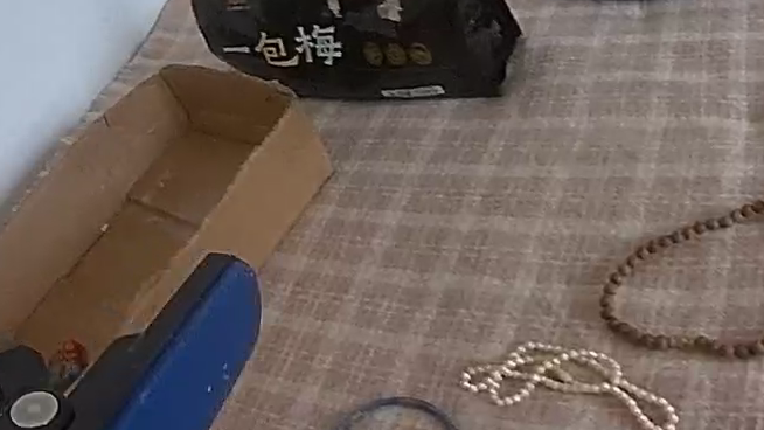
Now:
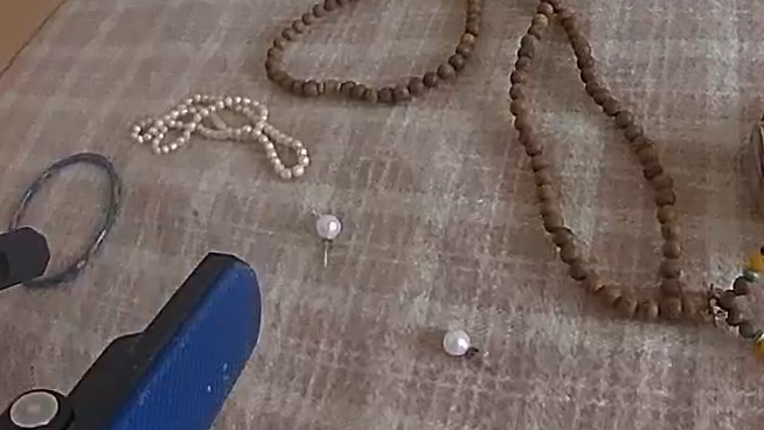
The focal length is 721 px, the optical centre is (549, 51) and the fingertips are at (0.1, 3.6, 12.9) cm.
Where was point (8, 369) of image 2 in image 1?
out of view
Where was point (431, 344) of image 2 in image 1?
out of view
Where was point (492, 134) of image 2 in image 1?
out of view
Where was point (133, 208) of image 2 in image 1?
out of view
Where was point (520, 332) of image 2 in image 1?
out of view
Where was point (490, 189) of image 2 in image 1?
out of view
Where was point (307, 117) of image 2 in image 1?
[661, 371]
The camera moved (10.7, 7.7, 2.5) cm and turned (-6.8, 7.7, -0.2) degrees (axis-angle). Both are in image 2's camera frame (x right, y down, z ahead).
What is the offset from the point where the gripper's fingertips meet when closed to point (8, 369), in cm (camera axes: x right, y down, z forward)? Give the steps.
Same point in image 1: out of view, so can't triangulate
Depth by eye ≈ 20.6 cm
Right of the camera ≈ -21.6 cm
Down from the camera ≈ 12.7 cm
From the fingertips = (right, down, depth) - fingertips = (-21.6, 12.7, 20.6) - (0.1, 3.6, 12.9) = (-21.7, 9.1, 7.7) cm
Between the fingers? no
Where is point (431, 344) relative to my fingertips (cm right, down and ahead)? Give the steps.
Same point in image 1: out of view, so can't triangulate
Depth by eye ≈ 20.6 cm
Right of the camera ≈ -3.6 cm
Down from the camera ≈ 9.0 cm
From the fingertips = (right, down, depth) - fingertips = (-3.6, 9.0, 20.6) - (0.1, 3.6, 12.9) = (-3.7, 5.4, 7.7) cm
Between the fingers? no
